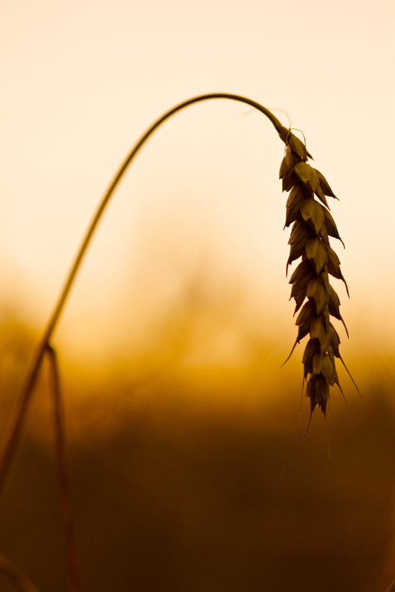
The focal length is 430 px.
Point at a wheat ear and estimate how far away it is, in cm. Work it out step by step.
Position in the image: (313, 269)
Edges: (291, 132), (294, 456)
Span in the image = sqrt((294 - 291)^2 + (456 - 132)^2) = 324 px
Physical span ≈ 8.9 cm
Distance = focal length * physical span / span in the image = 430 * 8.9 / 324 = 11.8 cm
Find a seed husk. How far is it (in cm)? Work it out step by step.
Position in the image: (331, 225)
Edges: (319, 204), (345, 247)
Span in the image = sqrt((345 - 319)^2 + (247 - 204)^2) = 50 px
Physical span ≈ 1.4 cm
Distance = focal length * physical span / span in the image = 430 * 1.4 / 50 = 12.0 cm
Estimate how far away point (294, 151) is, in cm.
12.0
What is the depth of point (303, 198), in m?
0.121
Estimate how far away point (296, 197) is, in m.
0.119
